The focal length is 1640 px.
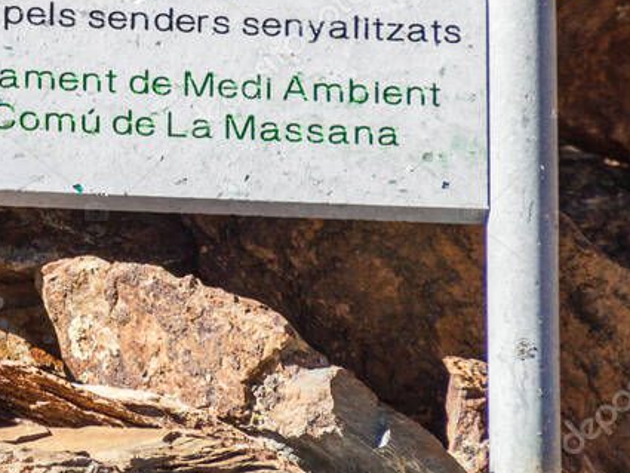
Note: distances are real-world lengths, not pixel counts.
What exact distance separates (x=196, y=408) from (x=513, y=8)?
4.77 ft

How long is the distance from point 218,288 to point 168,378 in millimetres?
525

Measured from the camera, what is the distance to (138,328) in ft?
15.9

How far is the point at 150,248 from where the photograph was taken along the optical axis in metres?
5.47

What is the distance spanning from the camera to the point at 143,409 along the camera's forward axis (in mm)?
4560

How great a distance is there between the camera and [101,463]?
4111 millimetres

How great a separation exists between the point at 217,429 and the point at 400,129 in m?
0.98

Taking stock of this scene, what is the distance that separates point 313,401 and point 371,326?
885 mm

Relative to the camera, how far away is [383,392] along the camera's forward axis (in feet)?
17.8

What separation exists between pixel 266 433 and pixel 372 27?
1.18 m

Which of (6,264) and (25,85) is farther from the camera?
(6,264)

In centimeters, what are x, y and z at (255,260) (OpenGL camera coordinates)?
(-20, -8, -540)

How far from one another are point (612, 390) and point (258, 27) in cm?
188

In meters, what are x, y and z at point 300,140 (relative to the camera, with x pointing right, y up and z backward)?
(-0.04, 0.27, -4.59)

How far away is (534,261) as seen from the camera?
15.2 ft

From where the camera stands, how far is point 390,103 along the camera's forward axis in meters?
4.64

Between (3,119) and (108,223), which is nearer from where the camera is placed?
(3,119)

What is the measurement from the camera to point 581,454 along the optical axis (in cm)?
539

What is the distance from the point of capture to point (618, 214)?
20.5 feet

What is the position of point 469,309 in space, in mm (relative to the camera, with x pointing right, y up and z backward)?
(501, -235, -5427)

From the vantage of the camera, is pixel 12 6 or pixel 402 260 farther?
pixel 402 260
